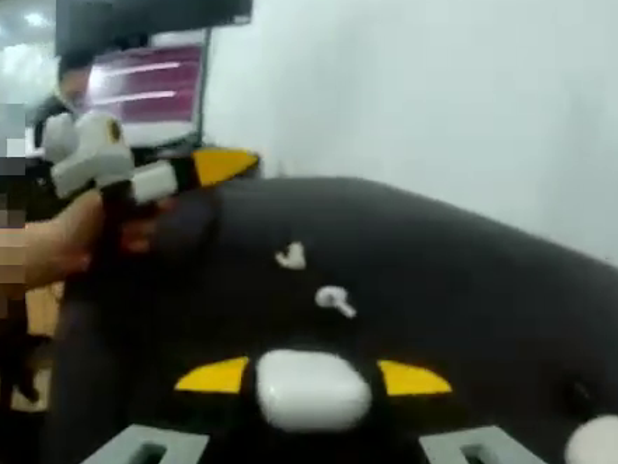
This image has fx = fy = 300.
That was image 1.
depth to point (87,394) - 11.0 cm.
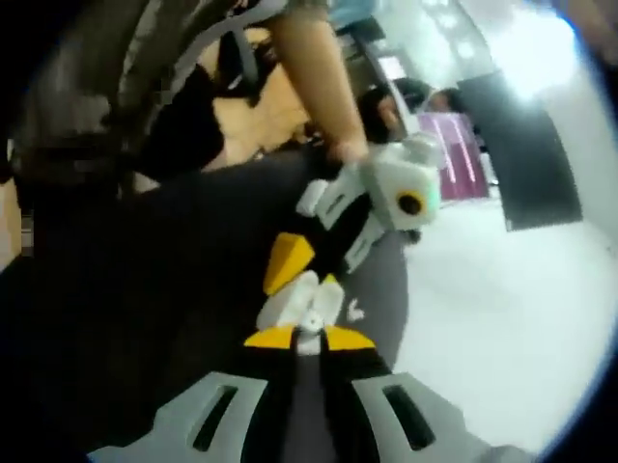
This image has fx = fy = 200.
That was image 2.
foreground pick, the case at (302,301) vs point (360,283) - The case at (302,301).
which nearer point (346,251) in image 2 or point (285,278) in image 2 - Point (285,278) in image 2.
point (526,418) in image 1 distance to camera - 10.7 cm.
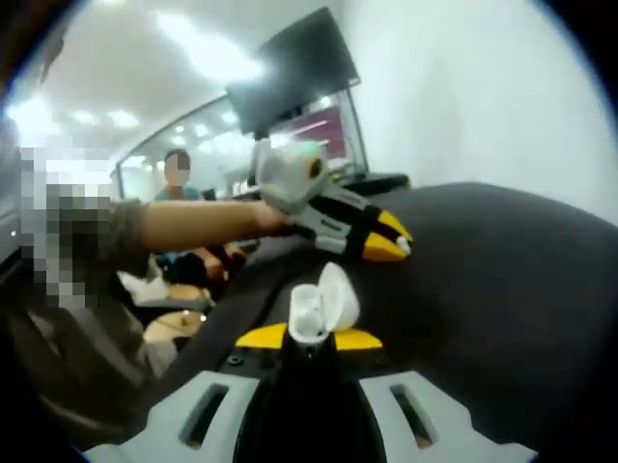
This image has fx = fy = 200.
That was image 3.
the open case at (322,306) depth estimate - 10.8 cm.
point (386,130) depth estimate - 140.8 cm.
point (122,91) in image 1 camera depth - 61.8 cm.
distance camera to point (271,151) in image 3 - 18.9 cm.
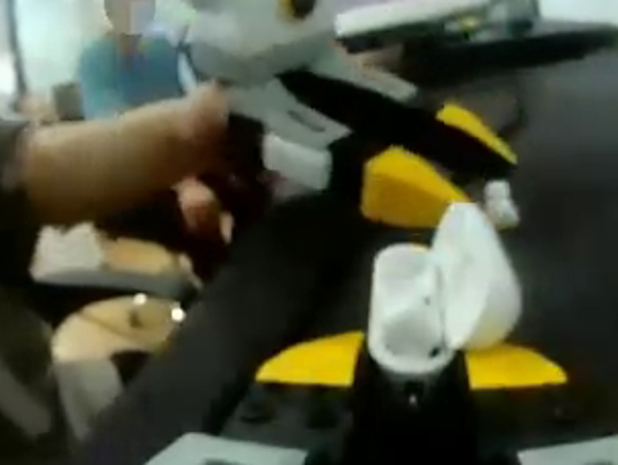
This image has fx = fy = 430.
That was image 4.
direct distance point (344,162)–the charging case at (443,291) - 9.4 cm.
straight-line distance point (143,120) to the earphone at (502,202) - 23.3 cm.
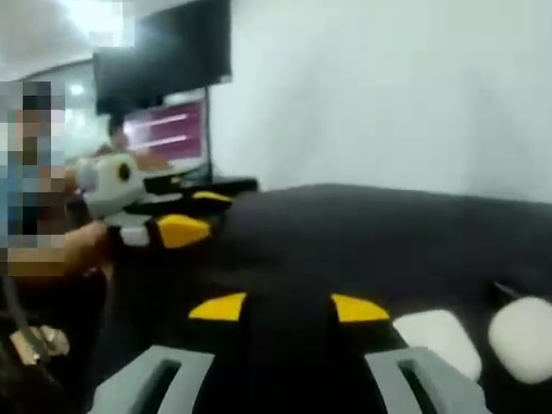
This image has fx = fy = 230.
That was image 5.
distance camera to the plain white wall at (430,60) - 41.6 cm.
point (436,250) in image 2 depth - 113.7 cm.
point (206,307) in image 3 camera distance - 47.9 cm.
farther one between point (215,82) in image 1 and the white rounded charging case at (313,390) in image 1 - Point (215,82) in image 1.
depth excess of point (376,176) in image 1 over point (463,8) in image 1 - 35.9 cm.
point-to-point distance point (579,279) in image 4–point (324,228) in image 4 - 14.5 cm.
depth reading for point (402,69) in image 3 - 77.0 cm.
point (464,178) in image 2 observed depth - 54.7 cm.
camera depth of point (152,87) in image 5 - 66.6 cm.
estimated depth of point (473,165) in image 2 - 53.4 cm.
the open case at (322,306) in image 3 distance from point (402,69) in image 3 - 125.2 cm.
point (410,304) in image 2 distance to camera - 84.3 cm.
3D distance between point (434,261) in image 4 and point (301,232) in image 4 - 14.5 cm.
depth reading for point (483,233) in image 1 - 43.3 cm.
